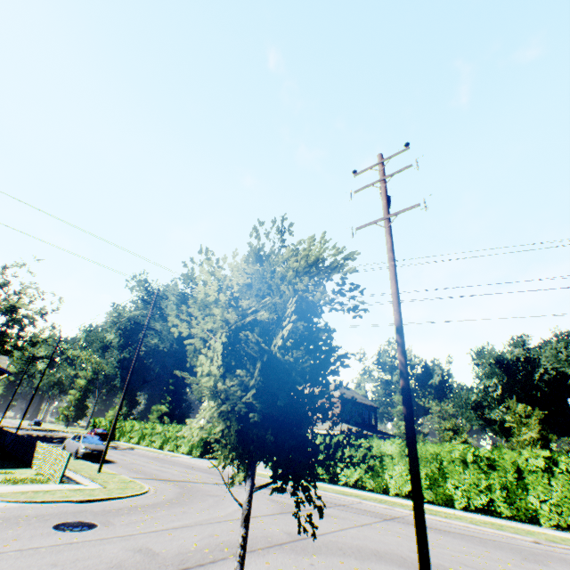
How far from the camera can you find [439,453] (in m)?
17.0

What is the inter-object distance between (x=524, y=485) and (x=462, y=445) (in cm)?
287

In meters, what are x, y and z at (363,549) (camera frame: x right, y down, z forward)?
(2.35, 7.89, 8.48)

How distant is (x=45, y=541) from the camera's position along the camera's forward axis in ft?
23.2

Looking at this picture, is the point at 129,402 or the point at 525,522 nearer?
the point at 525,522

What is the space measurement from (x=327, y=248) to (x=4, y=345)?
6160cm

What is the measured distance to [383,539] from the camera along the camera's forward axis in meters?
9.63

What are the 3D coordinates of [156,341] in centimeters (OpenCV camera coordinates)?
(-2835, 1246, 6278)

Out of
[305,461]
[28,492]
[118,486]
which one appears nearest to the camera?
[305,461]

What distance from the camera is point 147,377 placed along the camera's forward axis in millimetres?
73625

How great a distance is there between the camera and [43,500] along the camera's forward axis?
10.1m

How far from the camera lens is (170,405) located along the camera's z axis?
60.6 m

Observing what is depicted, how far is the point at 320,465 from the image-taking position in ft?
16.5

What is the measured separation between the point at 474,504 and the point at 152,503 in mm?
16023

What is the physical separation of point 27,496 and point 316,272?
13.5m

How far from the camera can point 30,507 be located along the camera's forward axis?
9.48 meters

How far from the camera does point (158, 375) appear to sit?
68.9m

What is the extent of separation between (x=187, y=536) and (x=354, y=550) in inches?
193

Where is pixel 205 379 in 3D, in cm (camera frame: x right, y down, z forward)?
(-116, 138, 414)

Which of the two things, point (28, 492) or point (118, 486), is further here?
point (118, 486)

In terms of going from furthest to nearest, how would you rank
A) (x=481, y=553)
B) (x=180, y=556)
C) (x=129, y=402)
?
(x=129, y=402), (x=481, y=553), (x=180, y=556)

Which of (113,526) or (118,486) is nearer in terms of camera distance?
(113,526)

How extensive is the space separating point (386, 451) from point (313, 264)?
17.9 meters
